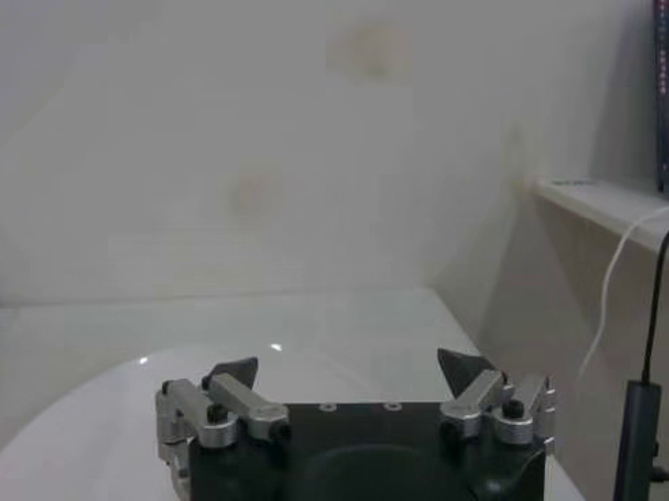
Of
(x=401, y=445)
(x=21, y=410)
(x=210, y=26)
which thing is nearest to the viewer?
(x=401, y=445)

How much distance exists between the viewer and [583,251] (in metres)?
0.690

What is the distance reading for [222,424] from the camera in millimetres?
142

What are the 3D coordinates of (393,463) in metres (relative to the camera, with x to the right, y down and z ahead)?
(0.017, 0.063, 0.131)

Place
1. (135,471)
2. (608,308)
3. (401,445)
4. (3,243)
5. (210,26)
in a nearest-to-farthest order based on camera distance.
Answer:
(401,445) < (135,471) < (210,26) < (3,243) < (608,308)

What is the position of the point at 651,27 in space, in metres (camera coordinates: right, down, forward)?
(0.407, -0.286, 0.581)

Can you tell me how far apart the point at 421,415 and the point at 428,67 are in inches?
19.75

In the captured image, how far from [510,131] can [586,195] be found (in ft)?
0.420

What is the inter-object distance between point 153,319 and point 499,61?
546 millimetres

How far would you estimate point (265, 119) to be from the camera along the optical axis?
55.5cm

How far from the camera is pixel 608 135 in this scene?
628 millimetres

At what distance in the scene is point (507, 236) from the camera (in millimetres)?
663

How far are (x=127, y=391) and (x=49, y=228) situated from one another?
27.4 cm

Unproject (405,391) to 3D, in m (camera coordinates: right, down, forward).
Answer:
(0.072, 0.143, 0.452)

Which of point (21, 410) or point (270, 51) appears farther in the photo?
point (270, 51)

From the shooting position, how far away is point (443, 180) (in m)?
0.618

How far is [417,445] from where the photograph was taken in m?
0.140

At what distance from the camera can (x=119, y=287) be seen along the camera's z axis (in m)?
0.605

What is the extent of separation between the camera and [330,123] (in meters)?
0.568

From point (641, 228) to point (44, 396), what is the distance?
0.619 metres

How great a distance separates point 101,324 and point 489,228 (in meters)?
0.542

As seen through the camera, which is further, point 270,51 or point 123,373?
point 270,51
